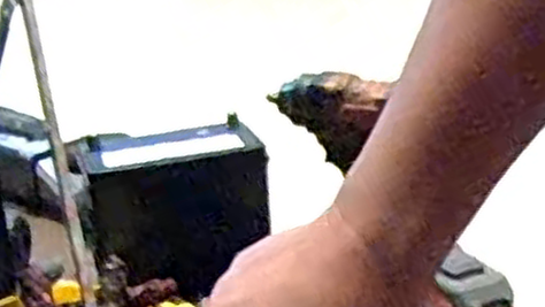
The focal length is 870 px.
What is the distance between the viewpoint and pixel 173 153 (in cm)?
111.9

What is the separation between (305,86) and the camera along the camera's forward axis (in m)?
1.09

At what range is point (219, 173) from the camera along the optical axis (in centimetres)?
112.6

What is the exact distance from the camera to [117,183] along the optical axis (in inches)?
42.71

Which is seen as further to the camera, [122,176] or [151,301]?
[122,176]

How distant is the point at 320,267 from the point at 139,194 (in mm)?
786

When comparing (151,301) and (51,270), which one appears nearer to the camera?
(151,301)

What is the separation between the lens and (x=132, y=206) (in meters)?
1.10

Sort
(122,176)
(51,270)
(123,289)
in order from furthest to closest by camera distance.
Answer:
1. (51,270)
2. (122,176)
3. (123,289)

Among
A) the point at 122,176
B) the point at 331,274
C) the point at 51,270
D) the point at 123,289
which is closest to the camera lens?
the point at 331,274

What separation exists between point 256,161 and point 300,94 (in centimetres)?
10.6

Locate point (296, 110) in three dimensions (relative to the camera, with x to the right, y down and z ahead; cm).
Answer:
(2.9, -5.4, 111.8)

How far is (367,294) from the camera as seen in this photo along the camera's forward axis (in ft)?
1.08

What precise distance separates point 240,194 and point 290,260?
2.582 feet

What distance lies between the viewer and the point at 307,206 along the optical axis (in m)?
1.14

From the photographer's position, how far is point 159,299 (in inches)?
37.13

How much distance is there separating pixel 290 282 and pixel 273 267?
0.02m

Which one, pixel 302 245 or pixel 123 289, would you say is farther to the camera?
pixel 123 289

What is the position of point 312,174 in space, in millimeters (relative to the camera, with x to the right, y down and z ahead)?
(51, 27, 1137)

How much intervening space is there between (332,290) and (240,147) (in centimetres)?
80.8

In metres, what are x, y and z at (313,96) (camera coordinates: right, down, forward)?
(0.050, -0.071, 1.094)

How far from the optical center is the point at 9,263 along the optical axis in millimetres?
1057

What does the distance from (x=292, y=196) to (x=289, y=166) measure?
40mm
